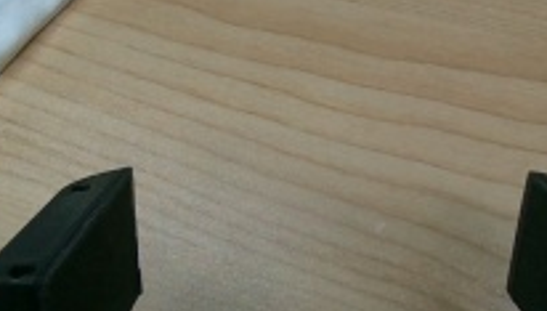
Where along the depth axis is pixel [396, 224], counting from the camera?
12.4 centimetres
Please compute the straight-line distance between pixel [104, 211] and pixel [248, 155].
5.6 centimetres
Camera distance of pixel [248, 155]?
13.6 centimetres
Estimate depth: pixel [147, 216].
12.7 centimetres
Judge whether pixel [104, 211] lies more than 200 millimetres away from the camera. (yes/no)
No
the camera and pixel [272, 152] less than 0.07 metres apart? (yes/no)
No
